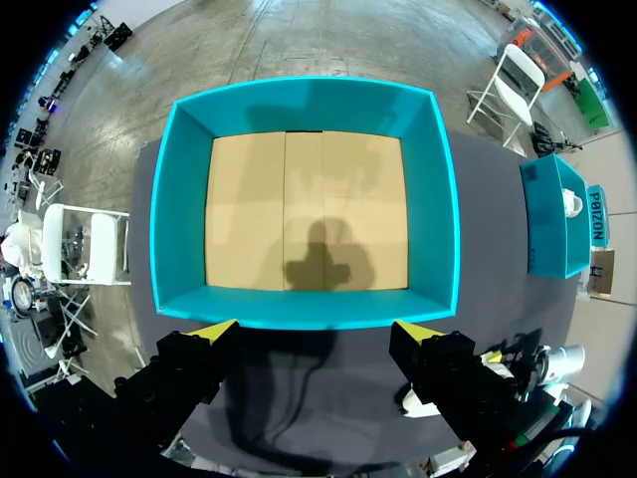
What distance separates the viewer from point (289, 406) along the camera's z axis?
34.4 cm

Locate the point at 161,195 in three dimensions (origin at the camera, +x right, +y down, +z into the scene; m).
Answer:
(-0.202, -0.063, 0.215)

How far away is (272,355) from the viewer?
34.3 centimetres

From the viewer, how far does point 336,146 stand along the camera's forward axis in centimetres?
33.7

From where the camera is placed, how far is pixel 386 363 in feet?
1.132

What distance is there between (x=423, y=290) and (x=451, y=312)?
0.079 metres

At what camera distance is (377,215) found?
339mm

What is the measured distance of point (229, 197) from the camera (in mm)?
337

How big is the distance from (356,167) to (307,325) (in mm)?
263

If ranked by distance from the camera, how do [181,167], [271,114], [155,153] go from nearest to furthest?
[181,167]
[271,114]
[155,153]

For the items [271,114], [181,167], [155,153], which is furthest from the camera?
[155,153]

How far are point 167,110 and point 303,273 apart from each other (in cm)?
169.3

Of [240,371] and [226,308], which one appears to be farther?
[240,371]

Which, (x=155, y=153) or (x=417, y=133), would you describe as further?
(x=155, y=153)

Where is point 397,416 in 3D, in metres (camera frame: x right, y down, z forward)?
(0.192, 0.409, 0.345)

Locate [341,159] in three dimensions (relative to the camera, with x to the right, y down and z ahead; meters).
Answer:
(0.043, -0.143, 0.338)

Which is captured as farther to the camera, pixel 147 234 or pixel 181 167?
pixel 147 234

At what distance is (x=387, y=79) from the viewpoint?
1.113 metres

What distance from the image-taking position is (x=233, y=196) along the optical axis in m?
0.337

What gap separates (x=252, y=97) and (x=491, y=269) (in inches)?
21.86

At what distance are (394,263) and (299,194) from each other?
0.646ft

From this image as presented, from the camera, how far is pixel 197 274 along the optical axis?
31.2 centimetres

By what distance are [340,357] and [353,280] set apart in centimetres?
14.8
